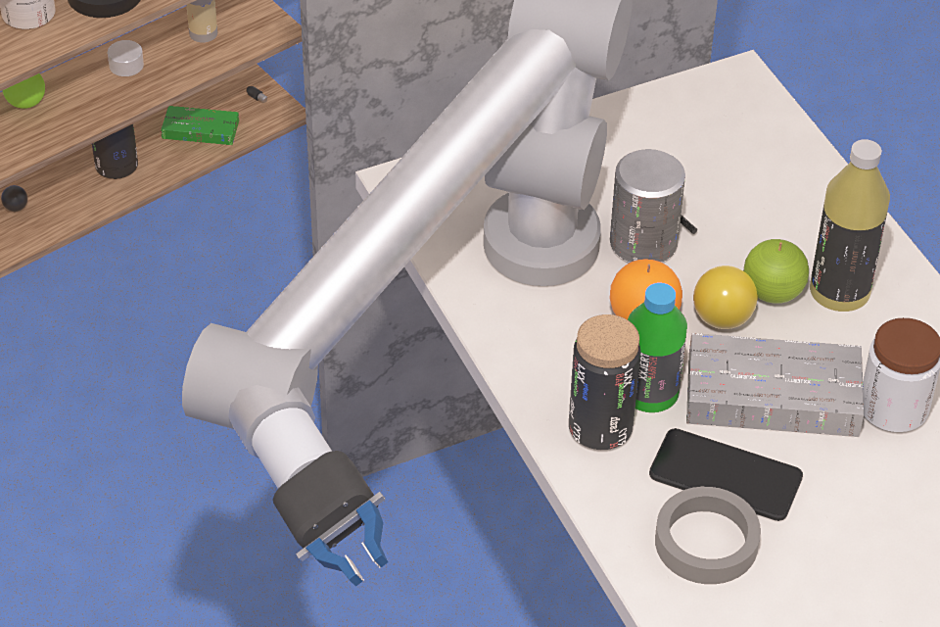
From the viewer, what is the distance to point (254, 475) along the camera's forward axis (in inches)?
124.99

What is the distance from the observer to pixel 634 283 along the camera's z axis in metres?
2.40

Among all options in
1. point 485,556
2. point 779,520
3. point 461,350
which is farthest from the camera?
point 485,556

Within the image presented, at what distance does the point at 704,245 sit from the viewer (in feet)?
8.29

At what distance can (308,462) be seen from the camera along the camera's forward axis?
216.6 cm

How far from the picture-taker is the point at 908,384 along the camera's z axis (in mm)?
2290

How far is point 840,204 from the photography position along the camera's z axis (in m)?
2.36

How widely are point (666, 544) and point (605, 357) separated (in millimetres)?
188

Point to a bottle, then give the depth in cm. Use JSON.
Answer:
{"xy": [851, 231], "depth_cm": 237.6}

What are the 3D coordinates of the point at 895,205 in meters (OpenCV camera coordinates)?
(0.651, -0.166, 3.552)

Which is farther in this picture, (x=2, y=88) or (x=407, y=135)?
(x=2, y=88)

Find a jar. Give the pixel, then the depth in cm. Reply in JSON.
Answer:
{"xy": [901, 374], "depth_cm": 228.7}

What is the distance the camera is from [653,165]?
245.3cm

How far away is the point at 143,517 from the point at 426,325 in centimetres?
47.5

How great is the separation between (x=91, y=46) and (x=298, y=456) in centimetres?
125.7

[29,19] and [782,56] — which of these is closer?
[29,19]

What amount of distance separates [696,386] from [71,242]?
141.2cm

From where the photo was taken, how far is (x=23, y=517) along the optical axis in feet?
10.24

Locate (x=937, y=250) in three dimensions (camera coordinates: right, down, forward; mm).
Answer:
(702, -95, 3487)
